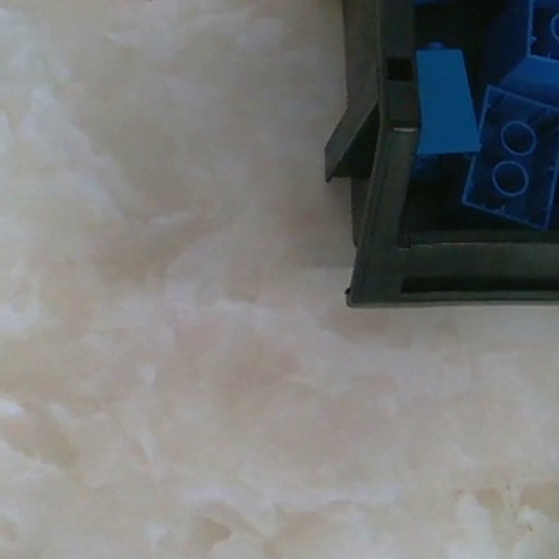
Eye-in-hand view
The gripper's remaining advance to be level with the blue legos located at [539, 35] is 169 millimeters.
Lining the jaws up with the blue legos located at [539, 35] requires a translation of 105 millimeters right and 36 millimeters up.
